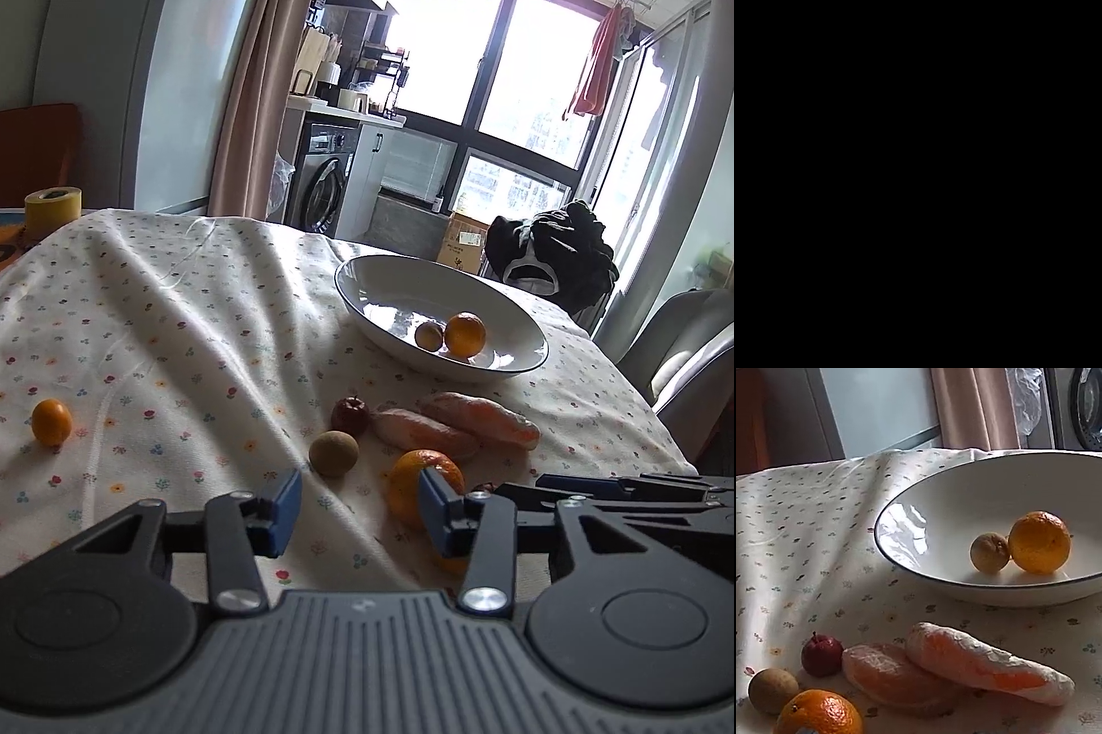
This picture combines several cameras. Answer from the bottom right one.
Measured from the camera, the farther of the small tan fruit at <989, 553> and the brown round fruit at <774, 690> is the small tan fruit.
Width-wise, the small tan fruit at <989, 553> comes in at 2.6 cm.
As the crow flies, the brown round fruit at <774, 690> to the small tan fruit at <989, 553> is 15.5 cm.
